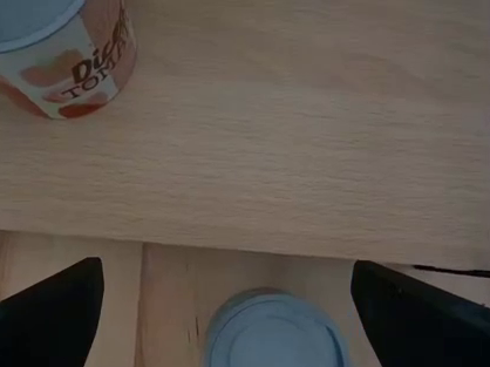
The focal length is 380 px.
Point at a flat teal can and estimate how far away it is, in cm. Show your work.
Pixel: (276, 358)
Edges: (205, 355), (347, 355)
Apparent size = 347 − 205 = 142 px
True size ≈ 6.4 cm
Depth = focal length × true size ÷ apparent size = 380 × 6.4 ÷ 142 = 17.1 cm
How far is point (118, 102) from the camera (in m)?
0.169
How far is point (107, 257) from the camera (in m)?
0.201
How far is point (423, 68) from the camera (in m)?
0.176
